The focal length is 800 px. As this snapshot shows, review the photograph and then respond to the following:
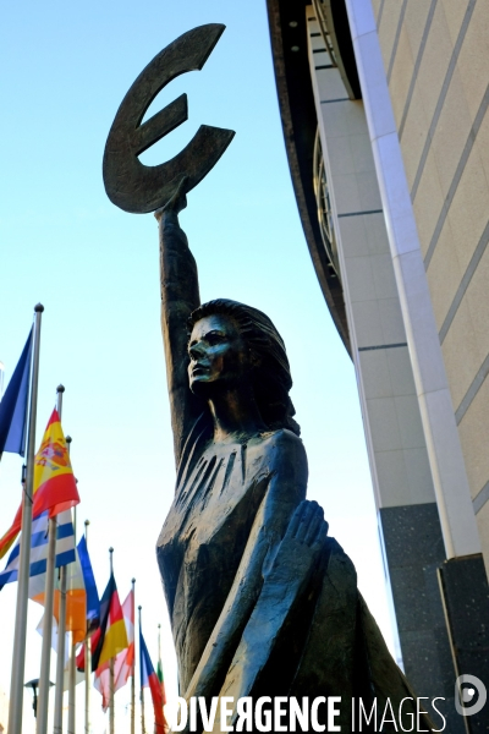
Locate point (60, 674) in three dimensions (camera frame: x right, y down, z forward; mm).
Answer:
(-3009, 5028, 13016)

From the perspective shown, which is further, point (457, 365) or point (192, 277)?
point (457, 365)

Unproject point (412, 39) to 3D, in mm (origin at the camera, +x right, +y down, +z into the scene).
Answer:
(1143, -2223, 5410)

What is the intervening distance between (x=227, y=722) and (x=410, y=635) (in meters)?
7.84

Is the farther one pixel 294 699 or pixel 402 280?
pixel 402 280

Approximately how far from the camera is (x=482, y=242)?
4.35 meters

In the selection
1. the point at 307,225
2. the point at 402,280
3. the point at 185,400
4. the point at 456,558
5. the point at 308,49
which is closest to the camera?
the point at 185,400

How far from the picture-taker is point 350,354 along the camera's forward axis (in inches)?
914

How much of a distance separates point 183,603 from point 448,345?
273 centimetres

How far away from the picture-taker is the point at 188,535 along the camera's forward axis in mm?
3057

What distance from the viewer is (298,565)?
259 centimetres

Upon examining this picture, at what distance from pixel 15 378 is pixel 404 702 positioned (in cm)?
806

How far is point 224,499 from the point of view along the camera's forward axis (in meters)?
3.02

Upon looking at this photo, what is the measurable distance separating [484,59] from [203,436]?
252 cm

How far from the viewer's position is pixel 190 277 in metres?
3.92

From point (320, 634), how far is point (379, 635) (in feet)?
0.95

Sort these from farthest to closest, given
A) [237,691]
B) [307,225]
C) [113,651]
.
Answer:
1. [307,225]
2. [113,651]
3. [237,691]

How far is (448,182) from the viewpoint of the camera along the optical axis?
4828mm

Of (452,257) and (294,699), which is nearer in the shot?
(294,699)

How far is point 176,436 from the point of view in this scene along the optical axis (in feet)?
11.7

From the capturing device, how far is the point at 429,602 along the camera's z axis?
979 centimetres

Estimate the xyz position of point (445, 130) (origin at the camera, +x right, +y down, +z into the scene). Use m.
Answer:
(1.23, -1.45, 4.87)

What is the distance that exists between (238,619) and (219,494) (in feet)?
2.00
